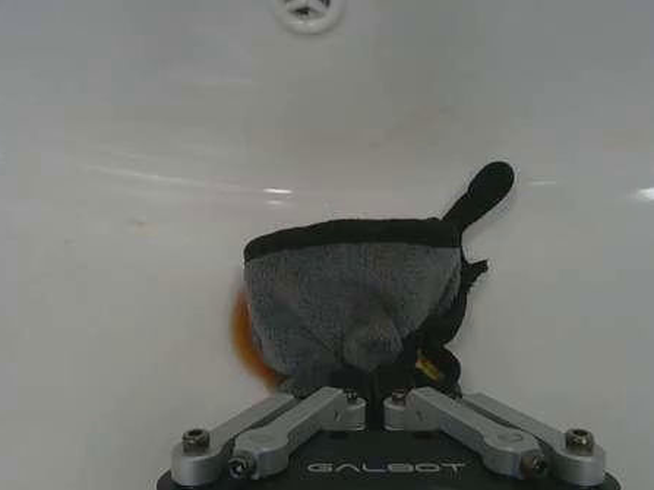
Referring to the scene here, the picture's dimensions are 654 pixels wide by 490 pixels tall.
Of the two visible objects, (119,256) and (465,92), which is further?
(119,256)

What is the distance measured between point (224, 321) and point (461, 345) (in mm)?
103

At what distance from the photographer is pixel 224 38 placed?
228 millimetres

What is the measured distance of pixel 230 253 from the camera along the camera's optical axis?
10.00 inches

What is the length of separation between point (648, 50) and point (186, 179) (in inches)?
7.80

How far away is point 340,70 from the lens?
0.232 meters

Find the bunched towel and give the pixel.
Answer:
(337, 304)

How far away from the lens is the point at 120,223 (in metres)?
0.258

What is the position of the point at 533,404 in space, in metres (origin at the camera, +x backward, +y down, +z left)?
(-0.234, 0.067, -0.086)

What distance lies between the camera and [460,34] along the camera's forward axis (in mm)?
222

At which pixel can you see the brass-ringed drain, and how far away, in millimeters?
[240,334], 249 millimeters

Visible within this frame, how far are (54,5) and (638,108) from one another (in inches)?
9.35

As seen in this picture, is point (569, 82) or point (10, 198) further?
point (10, 198)

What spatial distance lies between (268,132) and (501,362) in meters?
0.139

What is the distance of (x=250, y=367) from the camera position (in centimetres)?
24.8

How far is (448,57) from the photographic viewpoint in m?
0.227

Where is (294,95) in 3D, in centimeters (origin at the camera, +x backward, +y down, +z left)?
(-23.9, -6.2, 1.3)

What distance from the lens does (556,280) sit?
0.795 ft
